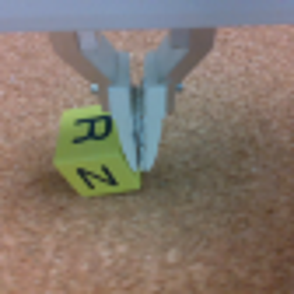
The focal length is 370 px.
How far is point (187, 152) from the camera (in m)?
0.215
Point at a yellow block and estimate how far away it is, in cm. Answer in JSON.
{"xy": [89, 155], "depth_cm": 18.0}
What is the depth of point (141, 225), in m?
0.191
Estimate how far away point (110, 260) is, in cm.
18.1
